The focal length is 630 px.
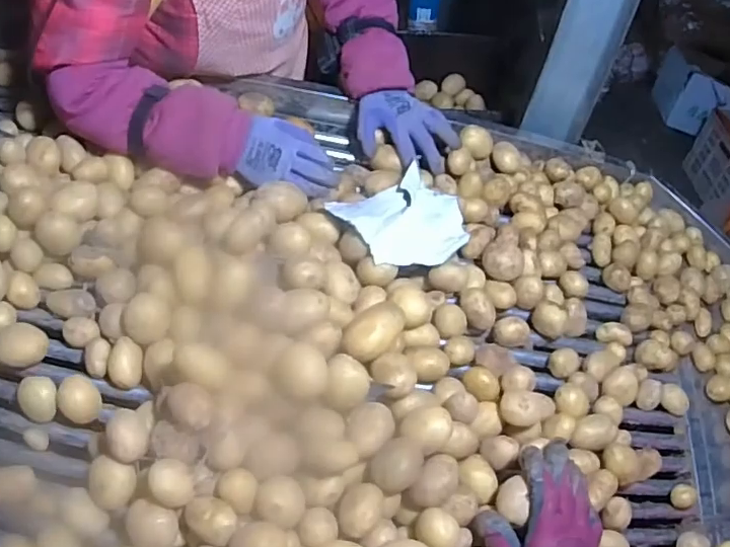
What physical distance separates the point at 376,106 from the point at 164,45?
0.29 metres

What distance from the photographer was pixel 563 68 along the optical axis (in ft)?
2.73

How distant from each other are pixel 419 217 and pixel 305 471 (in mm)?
339

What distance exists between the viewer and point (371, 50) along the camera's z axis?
80.7 centimetres

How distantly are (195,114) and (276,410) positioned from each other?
1.079ft

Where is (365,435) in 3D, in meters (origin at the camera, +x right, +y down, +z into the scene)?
(0.002, 0.138, 0.523)

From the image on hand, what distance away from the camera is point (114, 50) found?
2.102ft

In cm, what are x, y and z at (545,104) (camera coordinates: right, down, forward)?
(27.3, -24.8, 88.1)

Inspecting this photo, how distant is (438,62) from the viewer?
122.0cm

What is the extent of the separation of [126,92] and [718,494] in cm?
85.8

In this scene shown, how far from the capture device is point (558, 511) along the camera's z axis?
1.673 feet

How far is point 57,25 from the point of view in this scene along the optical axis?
1.930 feet

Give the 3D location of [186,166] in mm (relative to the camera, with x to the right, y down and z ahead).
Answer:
(-200, -122, 678)

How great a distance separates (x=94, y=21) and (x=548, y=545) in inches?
27.00

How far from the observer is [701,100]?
205.4cm

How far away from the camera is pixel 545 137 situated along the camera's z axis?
3.007 feet

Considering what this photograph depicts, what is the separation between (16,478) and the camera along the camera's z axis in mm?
477
